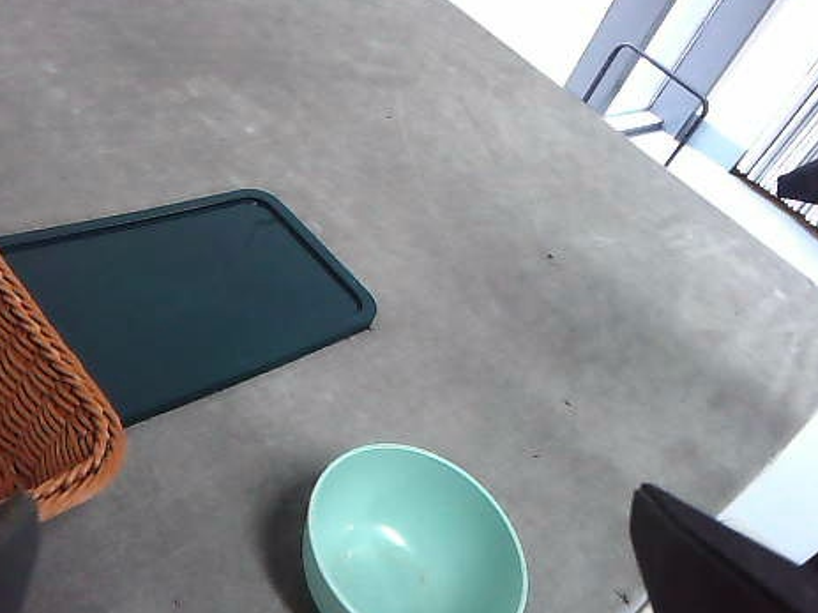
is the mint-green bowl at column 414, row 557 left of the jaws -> no
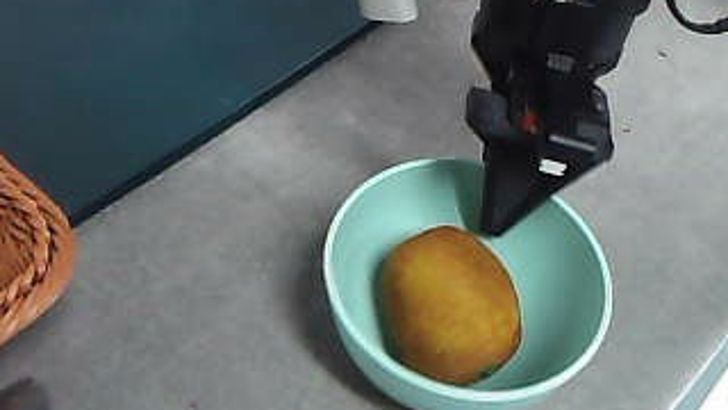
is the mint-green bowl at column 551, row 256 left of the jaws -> no
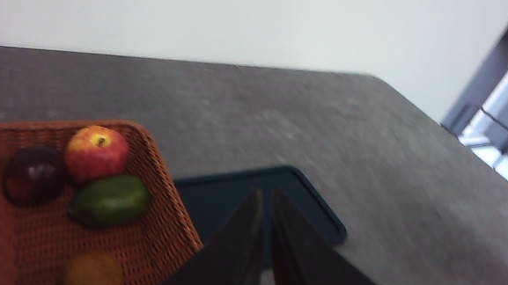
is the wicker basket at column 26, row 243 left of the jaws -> yes
